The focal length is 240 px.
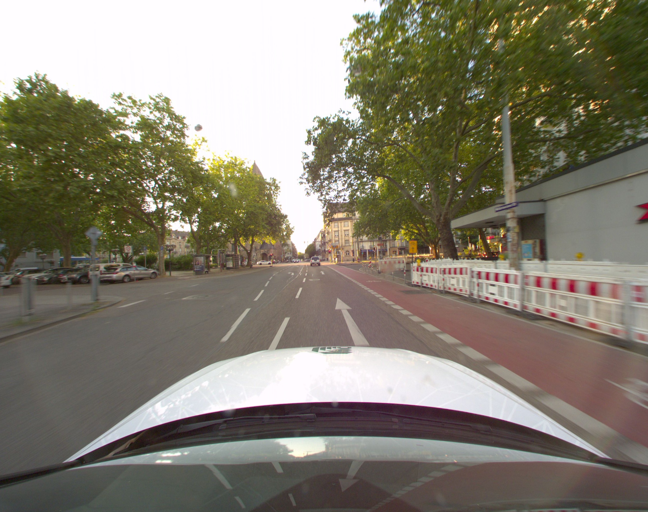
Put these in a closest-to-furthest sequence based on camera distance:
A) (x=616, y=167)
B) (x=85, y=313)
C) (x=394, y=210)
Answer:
(x=85, y=313) → (x=616, y=167) → (x=394, y=210)

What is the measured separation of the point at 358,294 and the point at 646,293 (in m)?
7.12

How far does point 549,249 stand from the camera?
10404mm

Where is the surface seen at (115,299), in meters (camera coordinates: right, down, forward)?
(-8.75, 1.84, 9.97)

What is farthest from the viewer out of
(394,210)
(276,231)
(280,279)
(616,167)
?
(276,231)

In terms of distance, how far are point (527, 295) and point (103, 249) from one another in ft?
319

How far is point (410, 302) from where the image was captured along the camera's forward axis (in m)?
7.78

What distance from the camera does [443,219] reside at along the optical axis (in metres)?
16.9

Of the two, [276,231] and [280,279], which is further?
[276,231]

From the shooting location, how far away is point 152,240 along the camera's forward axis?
72.4m

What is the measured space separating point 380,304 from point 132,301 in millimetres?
9595

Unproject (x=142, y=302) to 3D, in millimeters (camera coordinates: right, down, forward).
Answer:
(-7016, 1787, 9147)

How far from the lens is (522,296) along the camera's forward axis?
242 inches

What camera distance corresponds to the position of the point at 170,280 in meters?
20.3

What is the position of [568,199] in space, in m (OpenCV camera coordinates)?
(9.40, -2.11, 9.51)

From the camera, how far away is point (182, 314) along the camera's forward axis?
22.3ft

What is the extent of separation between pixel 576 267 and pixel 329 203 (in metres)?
17.0

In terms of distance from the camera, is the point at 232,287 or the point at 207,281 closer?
the point at 232,287

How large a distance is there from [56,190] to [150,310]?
17177mm

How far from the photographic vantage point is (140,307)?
26.7 feet

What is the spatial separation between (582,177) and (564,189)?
2.49 ft

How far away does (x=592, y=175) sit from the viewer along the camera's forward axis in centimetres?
845

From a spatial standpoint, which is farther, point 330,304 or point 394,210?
point 394,210
